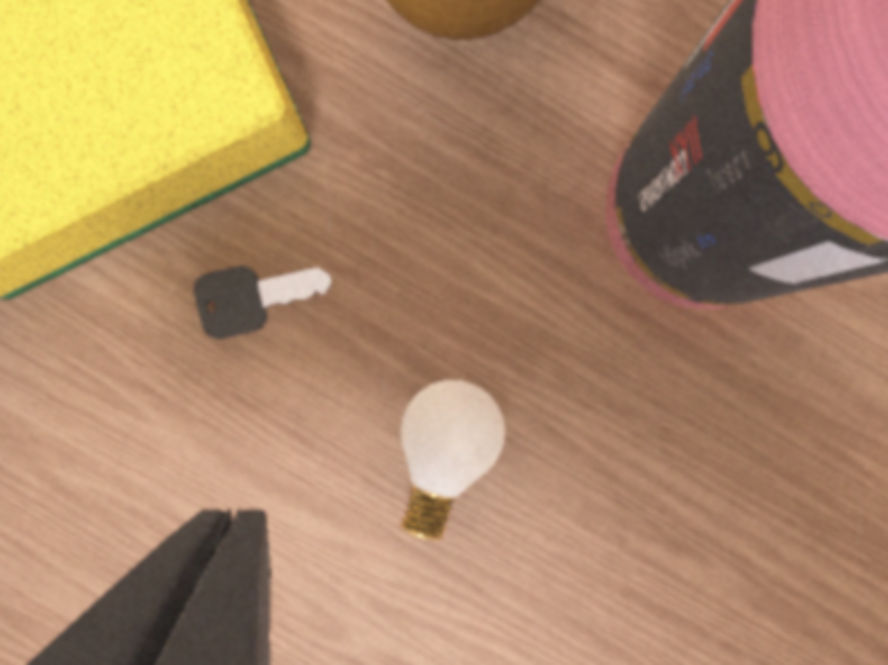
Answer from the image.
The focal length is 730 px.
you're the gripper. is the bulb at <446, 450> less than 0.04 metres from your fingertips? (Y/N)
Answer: N.
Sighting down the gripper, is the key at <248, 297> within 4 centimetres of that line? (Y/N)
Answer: Y.
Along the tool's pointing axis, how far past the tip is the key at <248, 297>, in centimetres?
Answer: 10.2 centimetres along the approach axis.
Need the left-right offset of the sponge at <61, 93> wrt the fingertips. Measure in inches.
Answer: 2.2 inches to the left to line up with the sponge at <61, 93>.
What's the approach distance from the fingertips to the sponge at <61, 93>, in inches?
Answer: Something like 3.6 inches.
